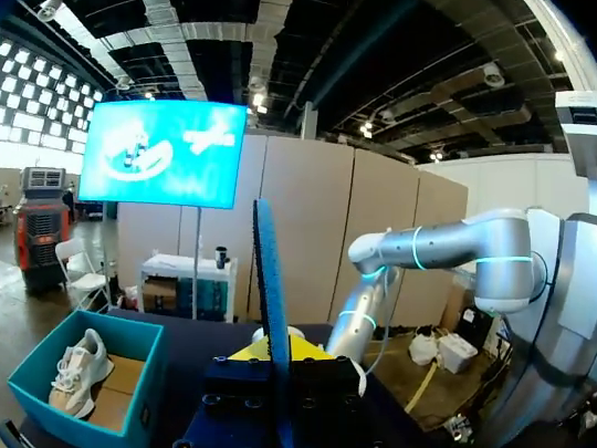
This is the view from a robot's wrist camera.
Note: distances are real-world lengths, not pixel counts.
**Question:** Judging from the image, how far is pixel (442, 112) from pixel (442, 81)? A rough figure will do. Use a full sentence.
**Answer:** The distance of pixel (442, 112) from pixel (442, 81) is about 1.4 m.

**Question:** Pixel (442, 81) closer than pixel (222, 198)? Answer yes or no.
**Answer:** no

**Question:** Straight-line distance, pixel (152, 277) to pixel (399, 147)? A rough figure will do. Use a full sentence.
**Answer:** Measured point to point, pixel (152, 277) and pixel (399, 147) are 7.8 m apart.

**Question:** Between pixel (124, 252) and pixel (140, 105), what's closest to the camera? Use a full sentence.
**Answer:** In the depth comparison of pixel (124, 252) and pixel (140, 105), the closer one is pixel (140, 105).

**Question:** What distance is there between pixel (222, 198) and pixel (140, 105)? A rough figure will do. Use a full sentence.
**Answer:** The real-world distance between pixel (222, 198) and pixel (140, 105) is approximately 0.8 m.

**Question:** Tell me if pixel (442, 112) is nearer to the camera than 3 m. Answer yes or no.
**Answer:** no

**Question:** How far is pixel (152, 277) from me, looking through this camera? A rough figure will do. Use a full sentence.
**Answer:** In this image, the depth of pixel (152, 277) is roughly 1.6 m.

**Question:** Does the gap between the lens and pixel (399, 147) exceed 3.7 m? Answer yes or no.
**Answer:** yes

